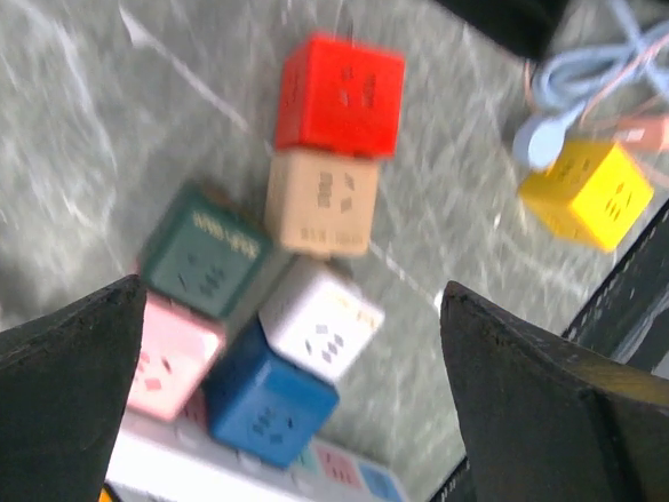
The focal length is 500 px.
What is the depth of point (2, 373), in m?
0.079
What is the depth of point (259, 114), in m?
0.324
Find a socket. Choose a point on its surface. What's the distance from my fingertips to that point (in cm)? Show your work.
Where the fingertips would meet: at (292, 288), depth ≈ 14.9 cm
Socket: at (323, 184), depth ≈ 28.4 cm
Ahead = object depth - fingertip depth = 28.4 - 14.9 = 13.5 cm
Right of the fingertips ≈ 1.2 cm
Down from the fingertips ≈ -4.4 cm
Total distance = sqrt(ahead^2 + right^2 + down^2) = sqrt(13.5^2 + 1.2^2 + (-4.4)^2) = 14.2 cm
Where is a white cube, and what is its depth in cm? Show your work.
Position in the image: (319, 319)
Edges: (275, 289), (360, 351)
Size in pixels = sqrt((360 - 275)^2 + (351 - 289)^2) = 105 px
Physical size ≈ 6.7 cm
Depth = focal length * physical size / size in pixels = 500 * 6.7 / 105 = 31.9 cm
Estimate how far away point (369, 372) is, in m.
0.389
